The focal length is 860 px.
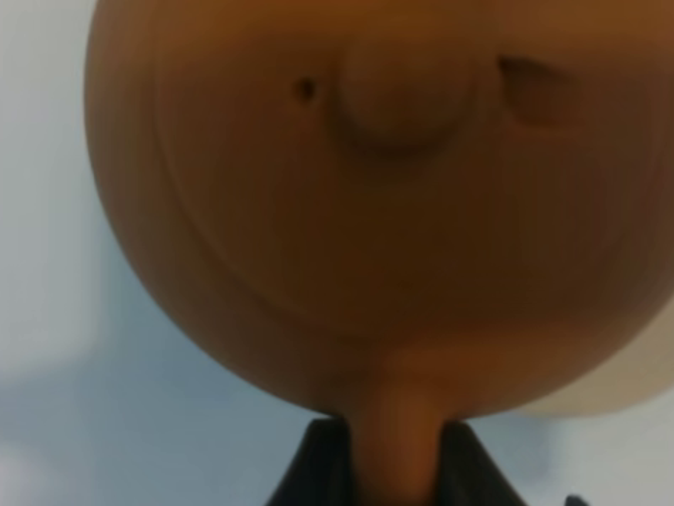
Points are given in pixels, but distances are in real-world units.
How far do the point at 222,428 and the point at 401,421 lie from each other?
0.687 ft

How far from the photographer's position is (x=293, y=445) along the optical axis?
0.943 ft

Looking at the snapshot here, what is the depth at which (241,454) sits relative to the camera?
11.59 inches

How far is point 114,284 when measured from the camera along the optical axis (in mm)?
301

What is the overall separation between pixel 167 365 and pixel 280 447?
0.048 meters

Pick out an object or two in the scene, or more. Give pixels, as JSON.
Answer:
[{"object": "teapot", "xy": [410, 137]}]

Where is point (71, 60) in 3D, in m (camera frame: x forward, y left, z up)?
(0.294, 0.089, 0.065)

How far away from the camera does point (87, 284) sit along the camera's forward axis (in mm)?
304

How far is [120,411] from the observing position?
0.307 meters

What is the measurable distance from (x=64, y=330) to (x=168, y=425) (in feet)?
0.164

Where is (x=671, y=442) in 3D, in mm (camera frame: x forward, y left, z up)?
(249, -96, -54)

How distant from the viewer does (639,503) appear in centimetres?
25.4

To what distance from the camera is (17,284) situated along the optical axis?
1.025ft

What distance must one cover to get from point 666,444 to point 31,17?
244 millimetres

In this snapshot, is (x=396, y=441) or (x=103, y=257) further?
(x=103, y=257)

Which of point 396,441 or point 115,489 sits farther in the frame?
point 115,489

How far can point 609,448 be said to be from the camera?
0.255 metres
